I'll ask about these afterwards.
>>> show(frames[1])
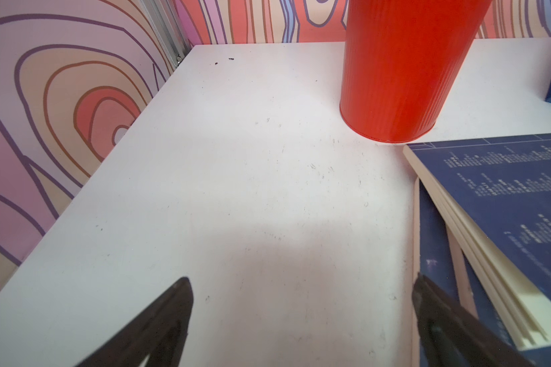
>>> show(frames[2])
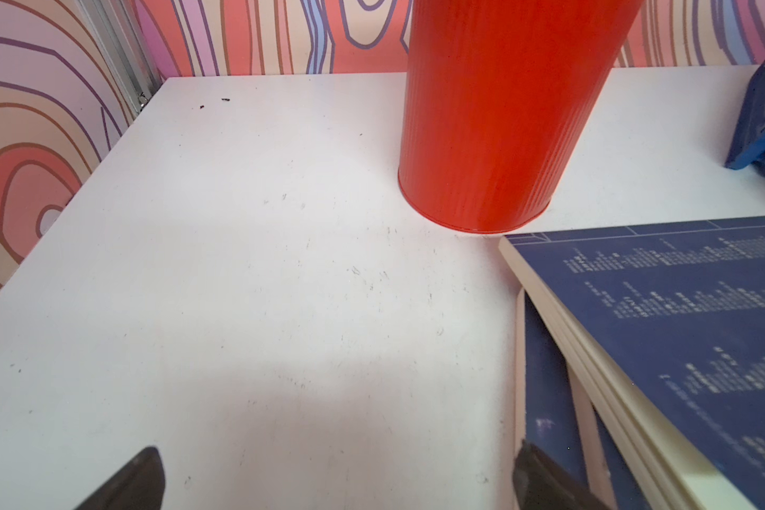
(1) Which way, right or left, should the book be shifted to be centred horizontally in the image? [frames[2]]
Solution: left
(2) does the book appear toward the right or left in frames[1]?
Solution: right
